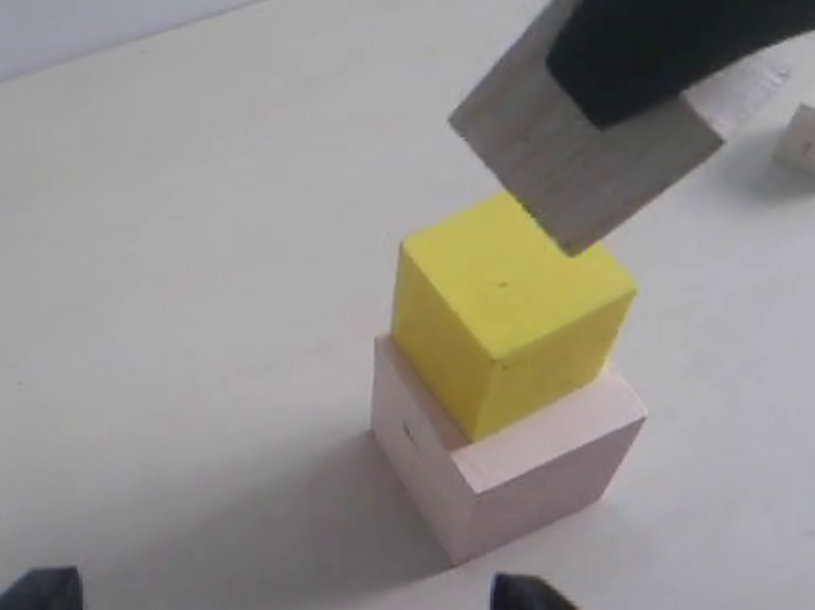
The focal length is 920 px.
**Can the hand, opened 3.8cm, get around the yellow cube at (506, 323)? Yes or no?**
no

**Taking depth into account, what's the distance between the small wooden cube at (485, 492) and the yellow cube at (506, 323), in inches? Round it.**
About 3in apart.

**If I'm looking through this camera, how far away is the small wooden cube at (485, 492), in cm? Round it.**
Maybe 35cm.

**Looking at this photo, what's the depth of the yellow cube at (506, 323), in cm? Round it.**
32cm.

